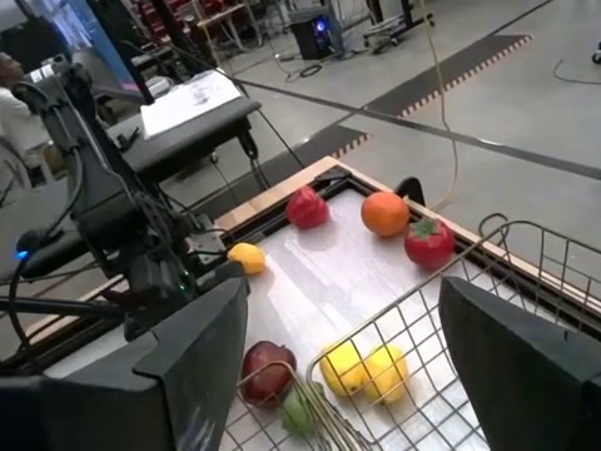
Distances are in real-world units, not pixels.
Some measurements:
Question: What distance separates pixel x=495, y=256 from pixel x=208, y=323?
Answer: 55.1 cm

Question: Please verify whether the lens is less than 500 cm from pixel x=376, y=145.
Answer: Yes

Question: What is the depth value of pixel x=344, y=38?
Answer: 519.0 cm

Question: What's the distance to pixel x=107, y=30 from the camera position?
Answer: 98.7 cm

Question: Depth-wise, which is further back, pixel x=208, y=323 or pixel x=495, y=256?
Answer: Pixel x=495, y=256

Question: distance from camera to pixel x=361, y=336?
Answer: 54.4 cm

